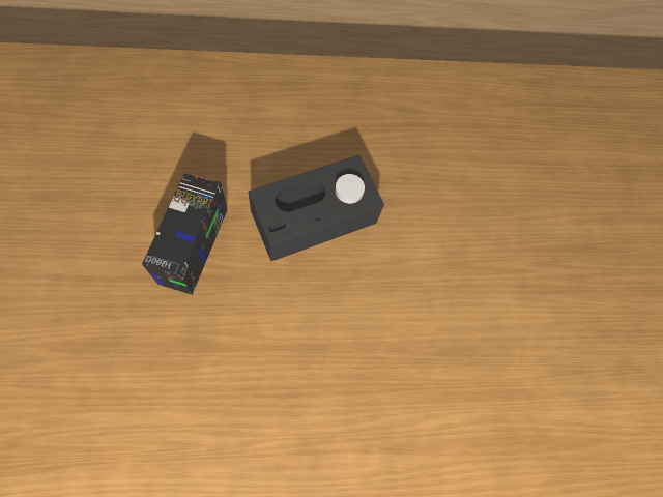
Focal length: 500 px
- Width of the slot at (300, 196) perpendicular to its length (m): 0.034 m
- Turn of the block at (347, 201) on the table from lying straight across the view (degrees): 23°
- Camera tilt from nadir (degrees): 22°
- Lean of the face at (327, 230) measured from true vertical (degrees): 0°
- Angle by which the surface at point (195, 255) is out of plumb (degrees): 1°
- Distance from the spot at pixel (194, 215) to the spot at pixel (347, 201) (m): 0.197 m
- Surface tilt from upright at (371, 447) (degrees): 90°
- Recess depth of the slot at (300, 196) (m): 0.016 m
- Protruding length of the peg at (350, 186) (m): 0.011 m
